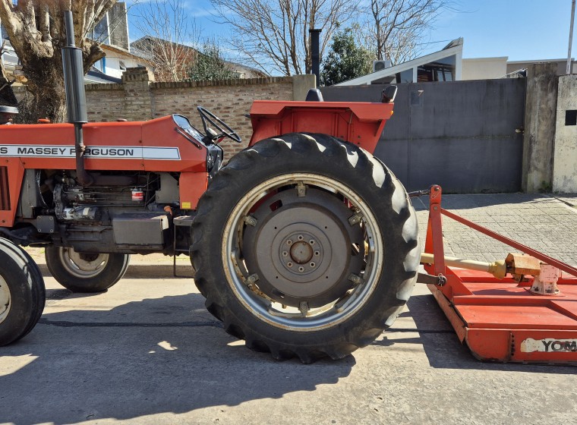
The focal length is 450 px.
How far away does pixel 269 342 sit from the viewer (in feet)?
9.18

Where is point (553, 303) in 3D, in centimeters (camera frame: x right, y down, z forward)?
(179, 61, 307)

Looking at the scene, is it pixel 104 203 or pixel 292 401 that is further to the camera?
pixel 104 203

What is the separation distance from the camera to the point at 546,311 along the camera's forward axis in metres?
2.99

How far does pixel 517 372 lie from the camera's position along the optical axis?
272cm

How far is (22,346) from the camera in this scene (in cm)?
319

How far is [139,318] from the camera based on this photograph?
3.77 meters

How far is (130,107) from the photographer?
881cm

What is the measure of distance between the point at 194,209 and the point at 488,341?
220 centimetres

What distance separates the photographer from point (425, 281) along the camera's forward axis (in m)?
3.19

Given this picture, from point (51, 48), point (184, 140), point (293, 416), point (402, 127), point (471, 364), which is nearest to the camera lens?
point (293, 416)

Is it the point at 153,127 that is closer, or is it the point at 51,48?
the point at 153,127

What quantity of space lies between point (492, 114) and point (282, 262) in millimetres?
7148

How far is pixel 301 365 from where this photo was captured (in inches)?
111

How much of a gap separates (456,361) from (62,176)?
3168 millimetres

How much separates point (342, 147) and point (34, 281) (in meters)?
2.26

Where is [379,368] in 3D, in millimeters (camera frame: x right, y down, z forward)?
(566, 965, 2809)

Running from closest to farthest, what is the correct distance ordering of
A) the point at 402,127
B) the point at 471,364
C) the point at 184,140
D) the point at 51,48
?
the point at 471,364, the point at 184,140, the point at 51,48, the point at 402,127

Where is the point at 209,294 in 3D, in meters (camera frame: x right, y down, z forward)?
(-0.49, 0.51, 2.84)

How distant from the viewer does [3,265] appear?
307 cm

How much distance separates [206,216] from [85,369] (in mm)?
1216

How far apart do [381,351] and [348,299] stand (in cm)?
52
